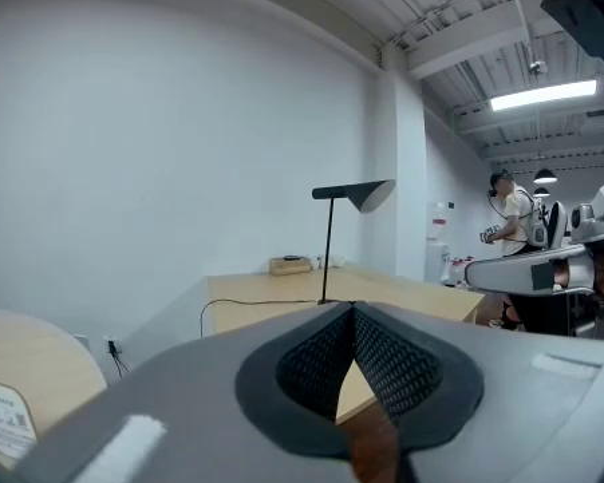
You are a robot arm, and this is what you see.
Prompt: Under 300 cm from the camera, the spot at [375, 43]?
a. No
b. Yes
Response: b

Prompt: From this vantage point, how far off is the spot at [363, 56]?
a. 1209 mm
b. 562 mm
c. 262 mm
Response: a

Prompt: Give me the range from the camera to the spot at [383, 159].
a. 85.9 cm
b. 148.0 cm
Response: b

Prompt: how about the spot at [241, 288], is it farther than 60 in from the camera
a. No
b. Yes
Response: a

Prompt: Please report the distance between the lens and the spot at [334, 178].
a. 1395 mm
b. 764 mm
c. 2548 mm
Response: a

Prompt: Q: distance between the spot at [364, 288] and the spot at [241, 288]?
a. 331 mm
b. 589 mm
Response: b

